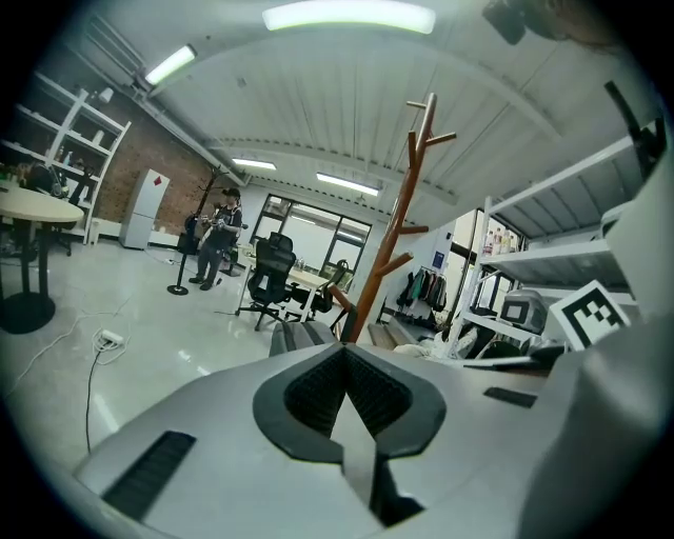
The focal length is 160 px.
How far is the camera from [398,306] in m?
3.91

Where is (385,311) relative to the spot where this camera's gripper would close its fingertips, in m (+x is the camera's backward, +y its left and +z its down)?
(-3.824, -1.181, 1.035)

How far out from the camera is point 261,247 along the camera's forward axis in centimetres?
169.2

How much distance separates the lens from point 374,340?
2.38 metres

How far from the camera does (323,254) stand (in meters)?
4.40

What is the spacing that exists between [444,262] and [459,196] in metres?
2.28

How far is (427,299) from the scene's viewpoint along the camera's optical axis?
3606mm

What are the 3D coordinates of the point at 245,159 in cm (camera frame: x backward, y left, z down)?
(-271.0, 200.5, -234.5)

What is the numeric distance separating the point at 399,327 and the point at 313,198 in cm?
402.7

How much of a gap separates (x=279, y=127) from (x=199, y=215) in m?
1.90

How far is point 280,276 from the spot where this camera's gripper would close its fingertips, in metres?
1.73

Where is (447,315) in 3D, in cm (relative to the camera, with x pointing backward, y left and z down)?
(-423.1, -328.0, 142.3)

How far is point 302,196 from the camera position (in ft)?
14.14

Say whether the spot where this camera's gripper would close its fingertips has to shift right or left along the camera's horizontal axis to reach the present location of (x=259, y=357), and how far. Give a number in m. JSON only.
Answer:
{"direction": "left", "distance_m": 0.726}

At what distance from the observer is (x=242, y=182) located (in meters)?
3.96

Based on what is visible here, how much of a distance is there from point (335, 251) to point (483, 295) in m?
5.05

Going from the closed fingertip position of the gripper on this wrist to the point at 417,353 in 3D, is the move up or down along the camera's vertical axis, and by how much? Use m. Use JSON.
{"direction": "down", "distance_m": 0.666}

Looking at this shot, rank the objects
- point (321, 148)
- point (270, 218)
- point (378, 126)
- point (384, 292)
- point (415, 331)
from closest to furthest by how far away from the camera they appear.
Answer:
point (378, 126) → point (321, 148) → point (415, 331) → point (384, 292) → point (270, 218)

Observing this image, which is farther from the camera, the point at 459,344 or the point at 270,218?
the point at 270,218

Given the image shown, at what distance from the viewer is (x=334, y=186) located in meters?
3.65

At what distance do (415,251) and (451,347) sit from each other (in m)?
3.50

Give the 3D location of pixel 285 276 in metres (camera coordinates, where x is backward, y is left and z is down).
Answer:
(-1.716, 0.600, 0.083)

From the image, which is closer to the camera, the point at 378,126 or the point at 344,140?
the point at 378,126

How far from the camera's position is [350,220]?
4.37m

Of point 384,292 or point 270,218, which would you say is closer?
point 384,292

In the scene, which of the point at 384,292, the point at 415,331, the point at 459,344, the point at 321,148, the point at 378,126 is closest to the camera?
the point at 459,344

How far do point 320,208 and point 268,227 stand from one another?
1.64 metres
